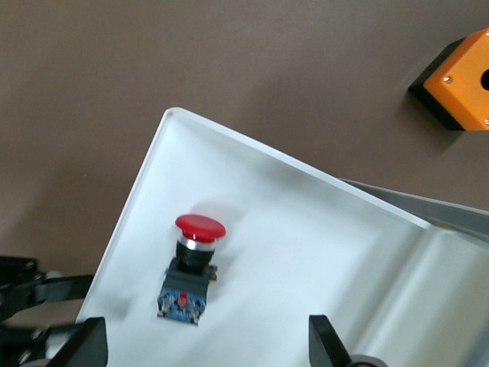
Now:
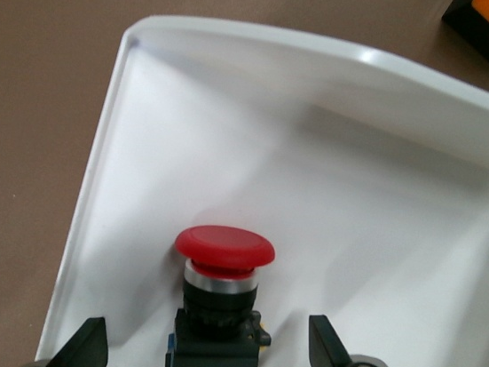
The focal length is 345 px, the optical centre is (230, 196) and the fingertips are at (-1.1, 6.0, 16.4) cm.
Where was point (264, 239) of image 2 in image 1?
[222, 225]
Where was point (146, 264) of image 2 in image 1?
[164, 229]
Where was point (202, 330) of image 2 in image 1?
[182, 266]
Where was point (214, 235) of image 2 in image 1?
[196, 220]
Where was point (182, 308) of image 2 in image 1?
[174, 255]
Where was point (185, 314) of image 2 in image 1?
[175, 257]
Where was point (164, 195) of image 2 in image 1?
[178, 194]
